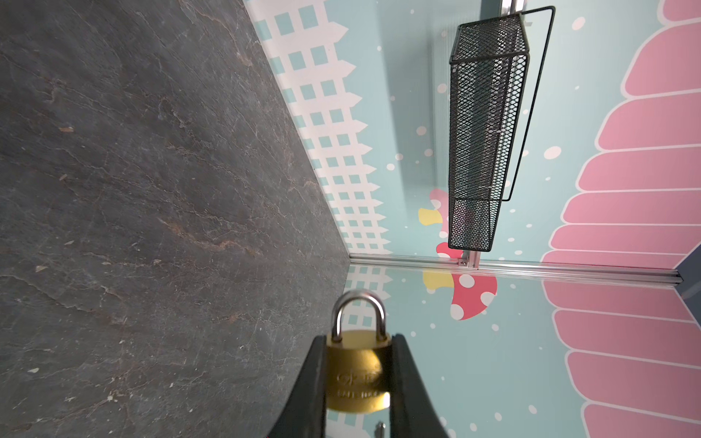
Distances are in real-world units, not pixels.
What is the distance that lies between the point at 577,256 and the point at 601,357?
0.250 m

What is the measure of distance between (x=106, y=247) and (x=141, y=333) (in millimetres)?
96

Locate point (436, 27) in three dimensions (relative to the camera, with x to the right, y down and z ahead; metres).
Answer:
(0.141, -0.298, 0.423)

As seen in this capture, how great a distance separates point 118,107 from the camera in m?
0.249

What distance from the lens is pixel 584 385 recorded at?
23.12 inches

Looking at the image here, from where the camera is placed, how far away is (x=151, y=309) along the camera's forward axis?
27.8cm

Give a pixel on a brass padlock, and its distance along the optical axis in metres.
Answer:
[356,373], 0.075 metres

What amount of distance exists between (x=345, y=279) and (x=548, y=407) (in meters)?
0.609

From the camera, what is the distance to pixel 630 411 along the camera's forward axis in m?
0.542

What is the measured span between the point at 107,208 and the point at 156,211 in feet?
0.146

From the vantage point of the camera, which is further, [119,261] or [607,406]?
[607,406]

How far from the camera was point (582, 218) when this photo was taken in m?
0.631

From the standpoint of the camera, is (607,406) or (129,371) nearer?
(129,371)

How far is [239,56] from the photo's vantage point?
40.4cm

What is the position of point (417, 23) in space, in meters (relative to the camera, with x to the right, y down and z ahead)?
(0.108, -0.305, 0.424)

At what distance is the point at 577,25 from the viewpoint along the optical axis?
0.385 meters

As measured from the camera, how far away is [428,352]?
2.333ft

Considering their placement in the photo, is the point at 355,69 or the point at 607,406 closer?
the point at 355,69
